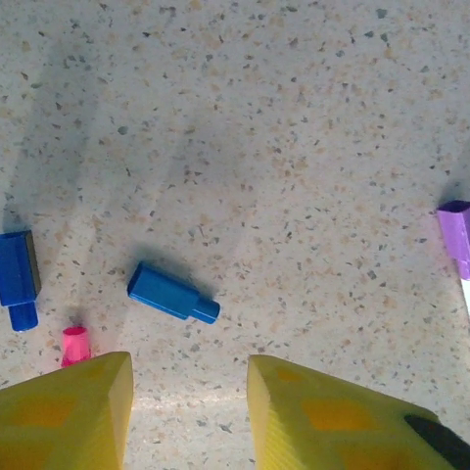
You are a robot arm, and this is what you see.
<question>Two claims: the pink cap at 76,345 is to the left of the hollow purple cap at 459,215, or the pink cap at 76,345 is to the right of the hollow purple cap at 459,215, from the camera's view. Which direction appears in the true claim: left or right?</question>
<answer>left</answer>
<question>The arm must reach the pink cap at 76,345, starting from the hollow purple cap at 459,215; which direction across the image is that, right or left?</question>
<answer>left</answer>
